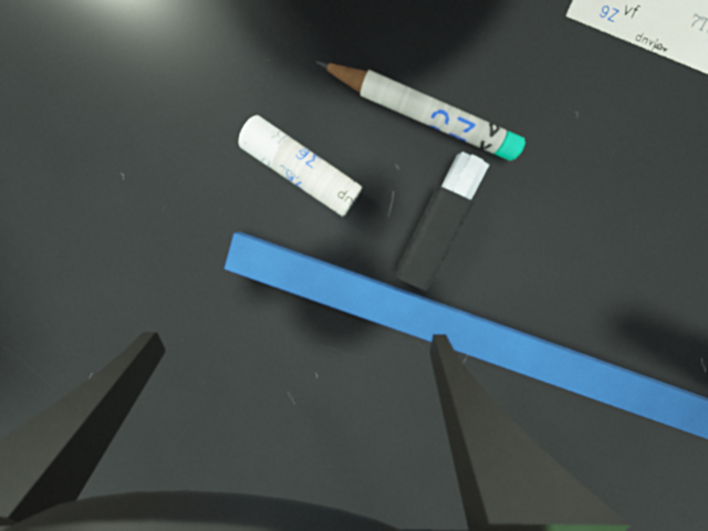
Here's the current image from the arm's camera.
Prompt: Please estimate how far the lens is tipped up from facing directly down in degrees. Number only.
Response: 12

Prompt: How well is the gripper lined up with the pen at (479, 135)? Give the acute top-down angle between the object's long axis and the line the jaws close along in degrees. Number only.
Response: 22

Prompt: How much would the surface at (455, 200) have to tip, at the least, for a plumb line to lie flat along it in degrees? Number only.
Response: 89

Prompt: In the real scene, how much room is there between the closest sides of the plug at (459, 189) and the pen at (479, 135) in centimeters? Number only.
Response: 0.5

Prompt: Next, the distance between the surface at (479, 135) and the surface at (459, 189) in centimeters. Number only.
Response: 2.2

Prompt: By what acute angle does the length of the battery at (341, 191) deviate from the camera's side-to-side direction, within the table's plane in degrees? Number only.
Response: 34

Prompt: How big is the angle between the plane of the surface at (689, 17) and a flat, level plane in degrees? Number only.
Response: 0

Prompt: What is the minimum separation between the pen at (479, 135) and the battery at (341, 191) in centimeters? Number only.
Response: 2.9

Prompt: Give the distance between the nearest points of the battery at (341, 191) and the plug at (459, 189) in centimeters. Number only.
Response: 2.8

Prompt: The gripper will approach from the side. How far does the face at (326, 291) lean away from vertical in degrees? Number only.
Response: 90

